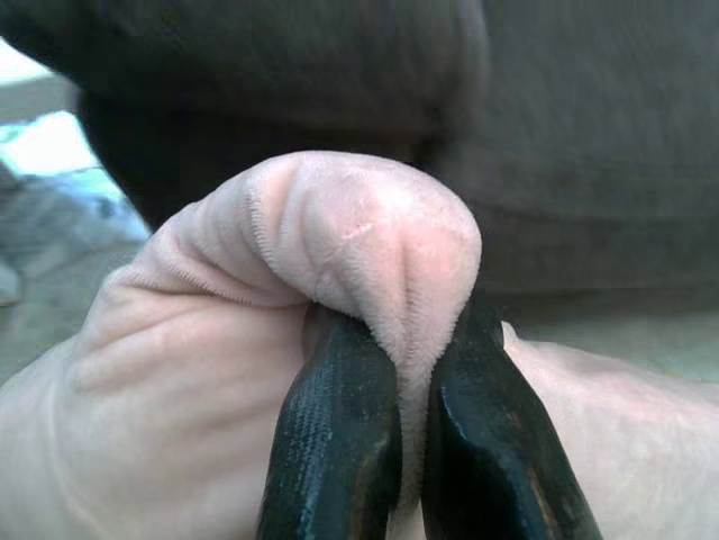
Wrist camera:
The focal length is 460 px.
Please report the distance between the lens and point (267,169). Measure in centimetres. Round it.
Somewhere near 9 centimetres.
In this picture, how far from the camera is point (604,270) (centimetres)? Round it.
Looks like 41 centimetres.
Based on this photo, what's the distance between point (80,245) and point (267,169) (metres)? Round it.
It comes to 0.88 metres.
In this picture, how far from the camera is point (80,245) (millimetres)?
815 millimetres.
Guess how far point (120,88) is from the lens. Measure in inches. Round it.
Roughly 9 inches from the viewpoint.
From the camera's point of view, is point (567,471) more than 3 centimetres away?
Yep.
